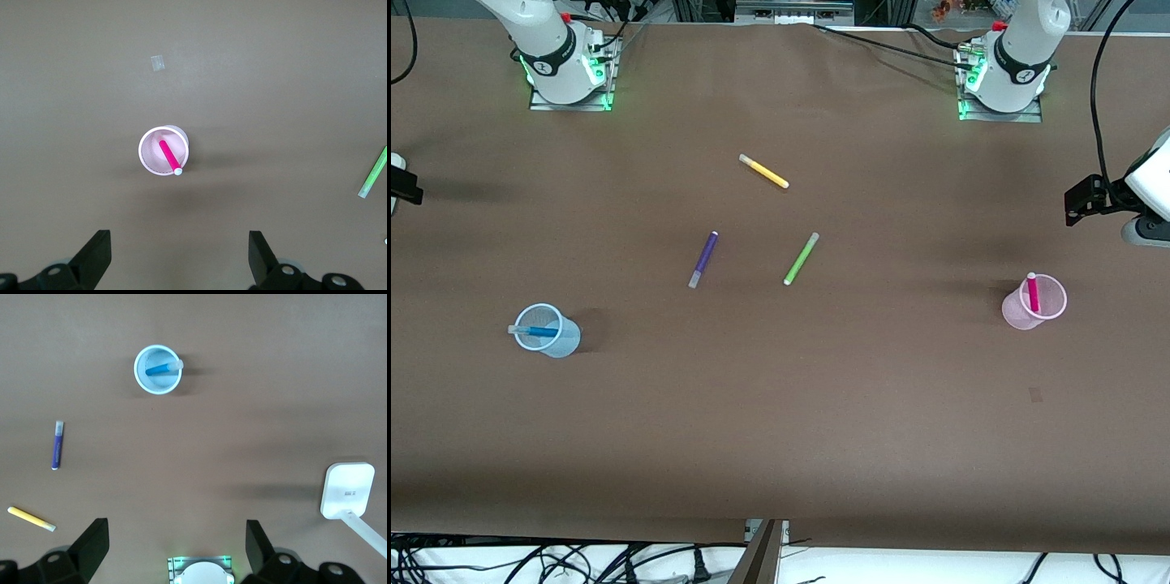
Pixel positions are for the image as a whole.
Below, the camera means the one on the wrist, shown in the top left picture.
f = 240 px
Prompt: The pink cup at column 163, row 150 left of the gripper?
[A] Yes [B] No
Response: [A]

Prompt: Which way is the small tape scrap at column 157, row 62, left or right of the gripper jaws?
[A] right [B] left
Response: [B]

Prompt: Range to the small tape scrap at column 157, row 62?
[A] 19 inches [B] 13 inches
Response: [A]

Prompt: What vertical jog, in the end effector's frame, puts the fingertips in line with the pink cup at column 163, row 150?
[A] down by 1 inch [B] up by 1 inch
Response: [B]

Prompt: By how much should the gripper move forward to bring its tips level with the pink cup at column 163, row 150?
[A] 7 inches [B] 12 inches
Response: [B]

